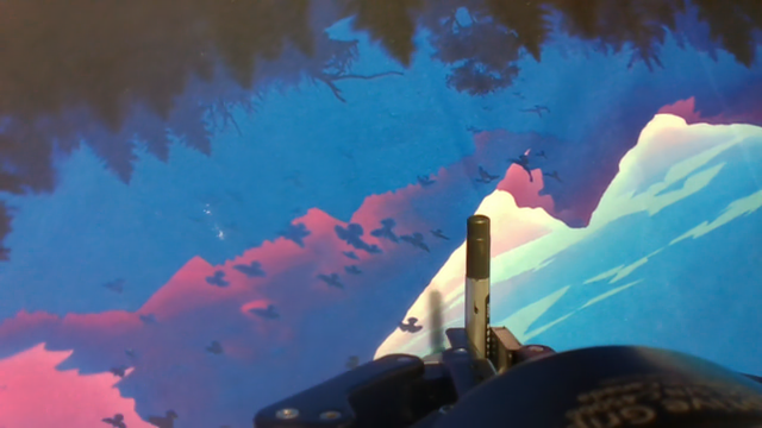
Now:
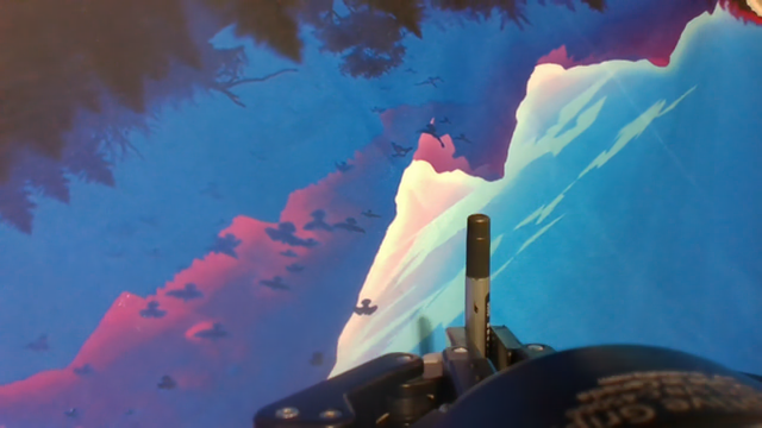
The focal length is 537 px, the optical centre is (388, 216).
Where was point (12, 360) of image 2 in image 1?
[89, 295]
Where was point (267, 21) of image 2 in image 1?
[386, 19]
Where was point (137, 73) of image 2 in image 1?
[253, 49]
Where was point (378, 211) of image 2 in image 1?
[447, 232]
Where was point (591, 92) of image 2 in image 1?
[710, 154]
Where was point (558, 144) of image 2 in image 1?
[658, 204]
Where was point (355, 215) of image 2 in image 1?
[423, 232]
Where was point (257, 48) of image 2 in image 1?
[371, 45]
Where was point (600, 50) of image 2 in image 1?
[733, 110]
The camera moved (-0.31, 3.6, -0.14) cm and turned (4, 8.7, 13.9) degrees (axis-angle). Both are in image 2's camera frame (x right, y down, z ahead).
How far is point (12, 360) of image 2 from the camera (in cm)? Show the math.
In image 1: (89, 295)
Lens distortion: small
Without the rotation = (89, 295) rotated by (-4, -8.7, -13.9) degrees = (2, 433)
Disparity in y = 433 - 360 = 73 px
Pixels from centre = 433 - 216 = 217 px
Depth = (focal length * move down - pixels from centre * move ahead) / disparity = (537 * 3.6 - 217 * (-0.14)) / 73 = (1933.2 - (-30.38)) / 73 = 1963.58 / 73 = 26.9 cm
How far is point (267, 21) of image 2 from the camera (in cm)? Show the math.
In image 1: (386, 19)
Lens distortion: small
Without the rotation = (386, 19) rotated by (-4, -8.7, -13.9) degrees = (263, 73)
Disparity in y = 73 - 21 = 52 px
Pixels from centre = 73 - 216 = -143 px
Depth = (focal length * move down - pixels from centre * move ahead) / disparity = (537 * 3.6 - (-143) * (-0.14)) / 52 = (1933.2 - 20.02) / 52 = 1913.18 / 52 = 36.8 cm
